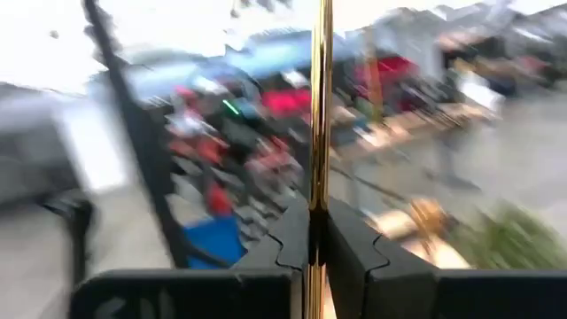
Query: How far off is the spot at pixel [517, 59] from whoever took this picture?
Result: 439.6 cm
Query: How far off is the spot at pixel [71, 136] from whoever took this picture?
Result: 461.2 cm
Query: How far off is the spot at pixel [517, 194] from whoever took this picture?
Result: 265.2 cm
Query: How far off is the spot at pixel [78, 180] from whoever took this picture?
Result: 467.8 cm
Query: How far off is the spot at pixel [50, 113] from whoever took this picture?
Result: 448.0 cm
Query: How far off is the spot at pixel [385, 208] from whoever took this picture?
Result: 307.2 cm
